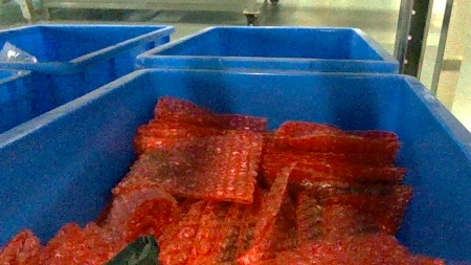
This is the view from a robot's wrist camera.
* **remaining end effector advance to the large blue bin near [55, 164]:** 21.7 centimetres
* **the large blue bin near [55, 164] left or right of hand:** Left
